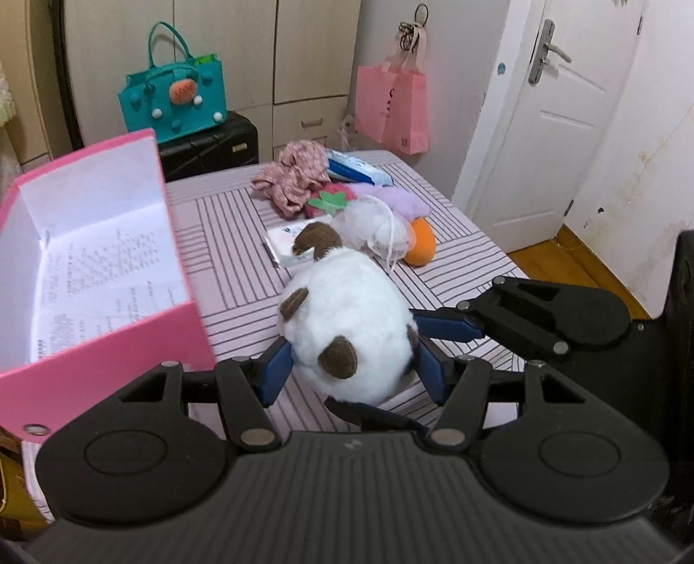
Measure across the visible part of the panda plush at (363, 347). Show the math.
Physical span ≈ 8.0 cm
Opposite edges: (296, 274), (402, 390)
Span in pixels = √((402 - 296)² + (390 - 274)²) = 157 px
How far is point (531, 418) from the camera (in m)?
0.059
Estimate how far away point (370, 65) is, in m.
1.083
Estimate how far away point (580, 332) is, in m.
0.124
